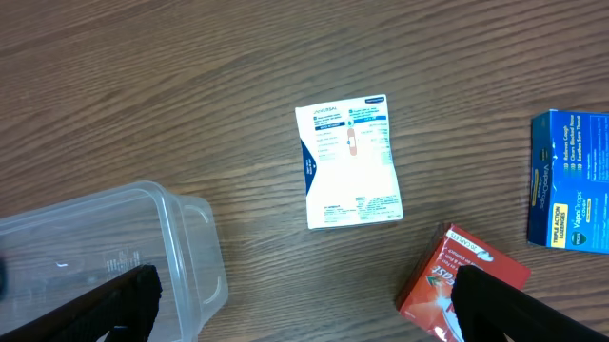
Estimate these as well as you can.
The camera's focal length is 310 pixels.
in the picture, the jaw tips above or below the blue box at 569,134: below
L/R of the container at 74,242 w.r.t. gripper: left
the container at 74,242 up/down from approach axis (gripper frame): 14.3 centimetres down
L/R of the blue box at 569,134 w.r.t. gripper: right
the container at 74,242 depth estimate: 33.9 centimetres
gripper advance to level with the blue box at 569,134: 16.8 centimetres
